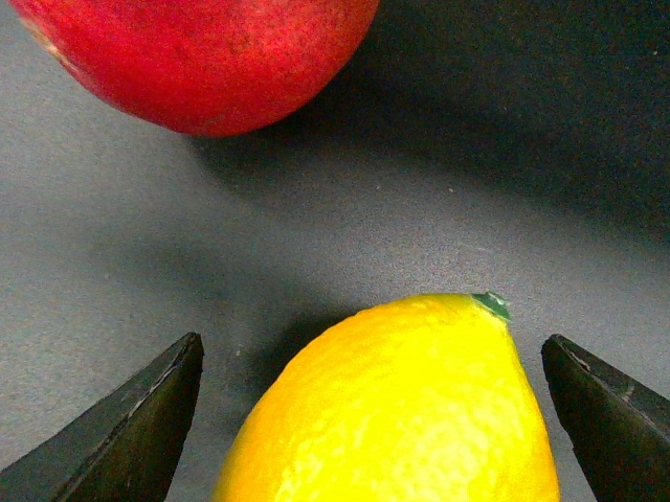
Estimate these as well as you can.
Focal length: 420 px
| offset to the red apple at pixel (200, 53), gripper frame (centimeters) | 3.1 left, then 6.4 up, then 0.2 forward |
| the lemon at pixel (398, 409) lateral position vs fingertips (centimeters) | 0.2 right |
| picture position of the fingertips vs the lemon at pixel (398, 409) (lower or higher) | higher |
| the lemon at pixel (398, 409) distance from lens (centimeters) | 6.5 |
